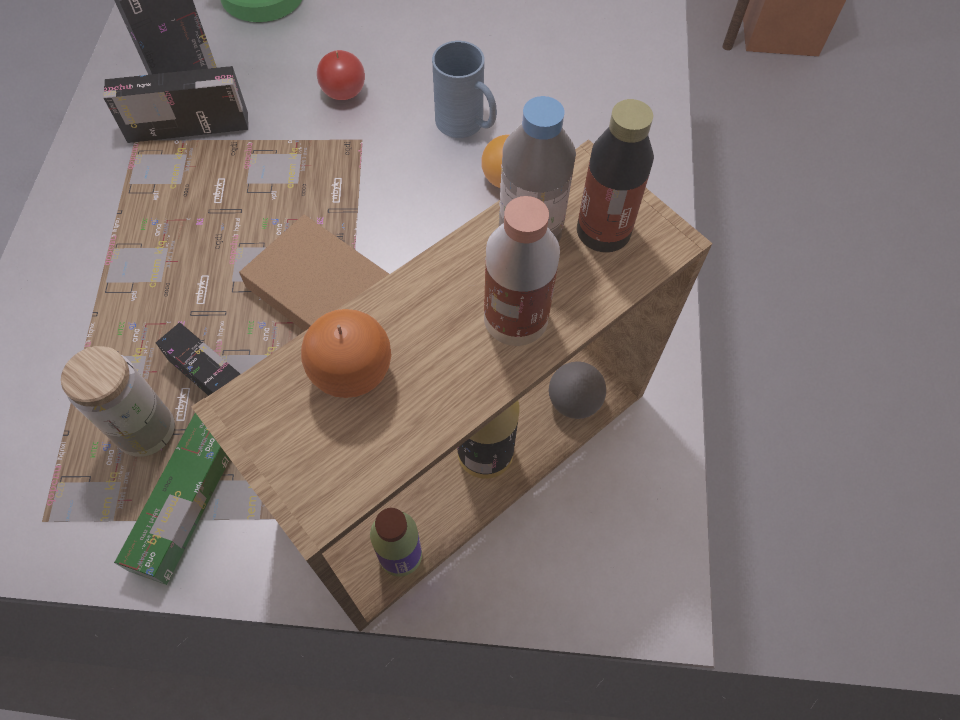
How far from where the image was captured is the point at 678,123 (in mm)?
1181

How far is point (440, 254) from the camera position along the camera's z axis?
686 millimetres

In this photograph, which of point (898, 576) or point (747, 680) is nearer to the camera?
point (747, 680)

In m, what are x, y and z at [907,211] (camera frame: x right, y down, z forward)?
(1.022, -0.355, 1.905)

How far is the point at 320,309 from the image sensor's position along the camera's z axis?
0.981m

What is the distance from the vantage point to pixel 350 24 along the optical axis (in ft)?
4.166

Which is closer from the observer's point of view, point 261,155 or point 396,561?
point 396,561

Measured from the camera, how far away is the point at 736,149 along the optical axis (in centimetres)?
198.8

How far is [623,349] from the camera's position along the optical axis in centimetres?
91.5

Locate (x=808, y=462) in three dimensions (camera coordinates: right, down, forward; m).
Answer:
(0.662, 0.207, 1.606)

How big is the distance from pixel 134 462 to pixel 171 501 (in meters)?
0.098

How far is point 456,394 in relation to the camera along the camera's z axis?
2.048ft

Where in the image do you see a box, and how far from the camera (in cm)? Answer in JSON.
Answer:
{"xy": [174, 505], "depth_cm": 86.0}

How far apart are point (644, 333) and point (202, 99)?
696 millimetres

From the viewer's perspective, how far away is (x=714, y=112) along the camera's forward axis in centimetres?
204.5

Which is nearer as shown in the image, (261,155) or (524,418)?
(524,418)

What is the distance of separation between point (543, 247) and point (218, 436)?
283mm

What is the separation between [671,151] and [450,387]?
0.689 m
